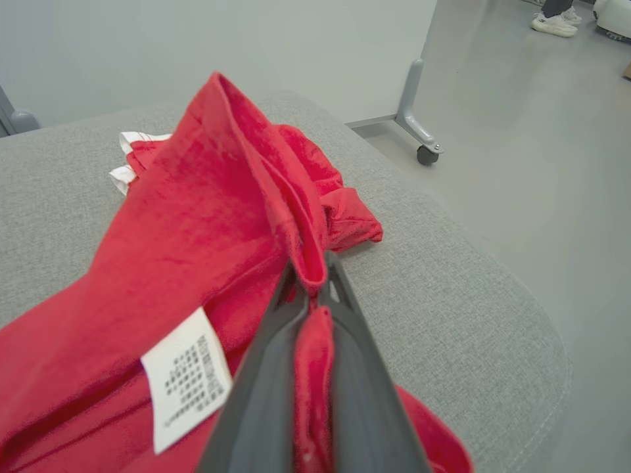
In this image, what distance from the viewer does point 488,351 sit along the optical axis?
226 mm

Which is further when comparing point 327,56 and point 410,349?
point 327,56

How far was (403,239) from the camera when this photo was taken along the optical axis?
0.275 meters

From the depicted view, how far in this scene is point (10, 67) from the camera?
52.3 centimetres

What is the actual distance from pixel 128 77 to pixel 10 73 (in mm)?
198

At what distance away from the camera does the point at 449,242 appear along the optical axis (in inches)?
11.02

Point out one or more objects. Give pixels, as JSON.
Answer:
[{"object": "garment", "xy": [195, 249]}, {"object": "white care label", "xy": [185, 378]}]

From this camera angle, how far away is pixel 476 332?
0.233m

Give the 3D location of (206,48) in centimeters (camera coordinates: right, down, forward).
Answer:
(-22.9, -39.7, 66.1)

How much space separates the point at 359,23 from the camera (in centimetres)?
78.4

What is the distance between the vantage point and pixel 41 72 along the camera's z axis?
0.552 meters

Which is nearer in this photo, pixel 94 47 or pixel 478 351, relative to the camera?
pixel 478 351

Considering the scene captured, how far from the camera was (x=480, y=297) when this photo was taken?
9.86 inches

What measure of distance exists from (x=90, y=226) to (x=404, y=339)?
0.254 metres

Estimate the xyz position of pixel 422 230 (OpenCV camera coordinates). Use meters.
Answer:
(0.092, -0.005, 0.284)

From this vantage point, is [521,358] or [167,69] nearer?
[521,358]

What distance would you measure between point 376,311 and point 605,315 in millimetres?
688

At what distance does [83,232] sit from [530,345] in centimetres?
34.6
